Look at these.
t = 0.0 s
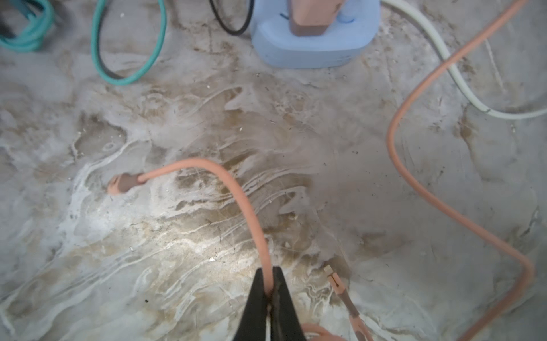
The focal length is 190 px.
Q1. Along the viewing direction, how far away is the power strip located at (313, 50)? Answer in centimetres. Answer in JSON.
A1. {"estimate_cm": 13.7}

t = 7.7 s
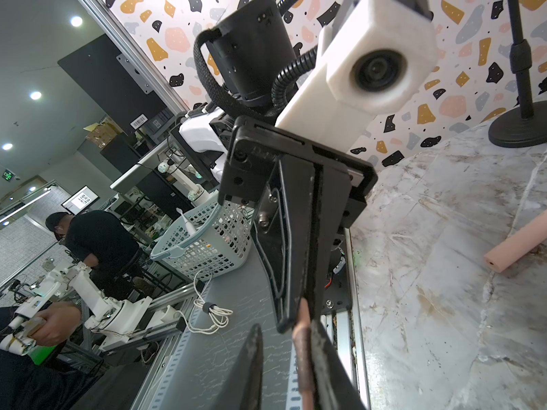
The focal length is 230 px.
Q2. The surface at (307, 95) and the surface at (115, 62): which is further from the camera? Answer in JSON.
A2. {"estimate": "surface at (115, 62)"}

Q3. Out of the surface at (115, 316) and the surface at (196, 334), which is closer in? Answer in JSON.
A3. {"estimate": "surface at (196, 334)"}

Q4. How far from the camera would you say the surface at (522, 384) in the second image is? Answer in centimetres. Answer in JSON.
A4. {"estimate_cm": 21.3}

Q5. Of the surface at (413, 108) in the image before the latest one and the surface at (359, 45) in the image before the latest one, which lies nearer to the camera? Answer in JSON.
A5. {"estimate": "surface at (359, 45) in the image before the latest one"}

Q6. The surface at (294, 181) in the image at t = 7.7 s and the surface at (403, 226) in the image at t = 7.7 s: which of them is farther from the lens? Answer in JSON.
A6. {"estimate": "surface at (403, 226) in the image at t = 7.7 s"}

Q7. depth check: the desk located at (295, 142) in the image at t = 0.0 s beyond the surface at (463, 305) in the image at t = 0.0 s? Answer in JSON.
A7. {"estimate": false}

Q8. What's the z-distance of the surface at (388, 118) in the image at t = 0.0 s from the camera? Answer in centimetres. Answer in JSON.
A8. {"estimate_cm": 18.0}

